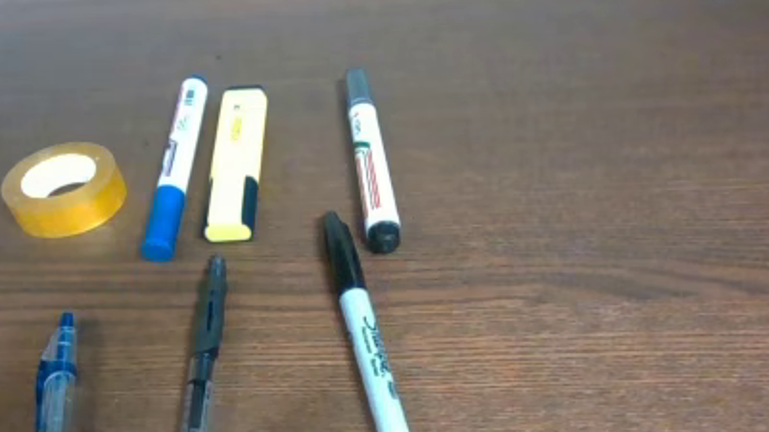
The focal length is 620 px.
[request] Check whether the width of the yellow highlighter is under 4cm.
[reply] Yes.
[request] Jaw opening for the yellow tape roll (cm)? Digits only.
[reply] 5.5
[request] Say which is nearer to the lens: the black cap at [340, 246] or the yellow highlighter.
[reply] black cap
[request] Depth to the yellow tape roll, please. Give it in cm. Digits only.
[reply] 30.3
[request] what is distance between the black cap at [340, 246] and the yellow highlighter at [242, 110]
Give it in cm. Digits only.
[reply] 11.4
